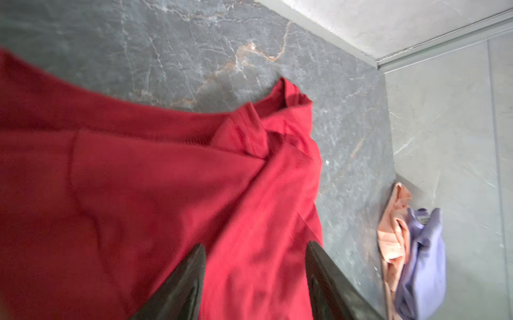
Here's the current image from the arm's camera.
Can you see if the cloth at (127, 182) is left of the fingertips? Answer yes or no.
Yes.
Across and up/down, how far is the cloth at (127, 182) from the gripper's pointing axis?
The gripper should go 64 millimetres left and 35 millimetres up.
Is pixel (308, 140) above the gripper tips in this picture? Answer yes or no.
Yes.
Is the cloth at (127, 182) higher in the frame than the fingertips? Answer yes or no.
Yes.
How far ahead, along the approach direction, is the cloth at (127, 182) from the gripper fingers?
About 14 millimetres, forward only.
